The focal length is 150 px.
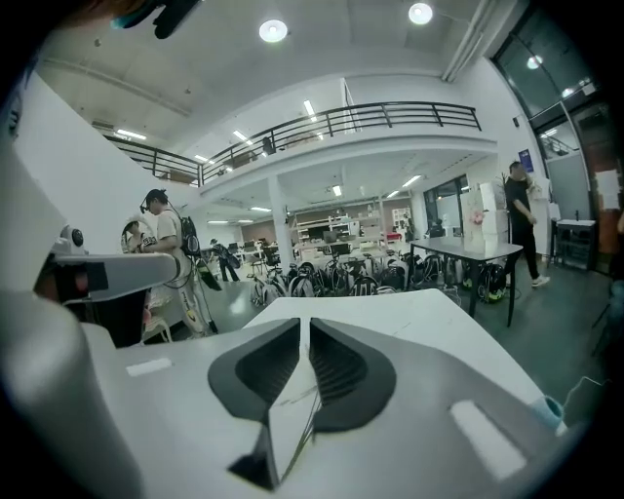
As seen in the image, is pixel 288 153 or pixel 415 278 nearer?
pixel 415 278

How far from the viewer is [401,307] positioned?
16.48 inches

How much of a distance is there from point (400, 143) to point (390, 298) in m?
3.049

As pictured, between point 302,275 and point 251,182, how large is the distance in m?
2.418

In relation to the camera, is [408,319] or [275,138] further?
[275,138]

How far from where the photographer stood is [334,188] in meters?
4.241

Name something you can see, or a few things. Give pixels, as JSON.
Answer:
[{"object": "stem", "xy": [308, 427]}]

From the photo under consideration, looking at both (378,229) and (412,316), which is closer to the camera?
(412,316)

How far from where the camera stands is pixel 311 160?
2.655 metres

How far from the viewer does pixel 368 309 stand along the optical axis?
457 mm

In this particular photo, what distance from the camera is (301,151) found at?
259.0 cm

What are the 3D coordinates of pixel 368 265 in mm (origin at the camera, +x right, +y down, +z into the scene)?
(992, 323, 2354)

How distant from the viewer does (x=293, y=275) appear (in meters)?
2.462

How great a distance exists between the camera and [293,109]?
13.445 ft

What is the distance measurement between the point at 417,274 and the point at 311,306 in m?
2.174

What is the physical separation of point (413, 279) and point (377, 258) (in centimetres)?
71.9

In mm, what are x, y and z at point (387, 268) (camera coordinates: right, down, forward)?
(1058, 299, 1829)

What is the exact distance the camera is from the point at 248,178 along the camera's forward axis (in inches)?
120.92
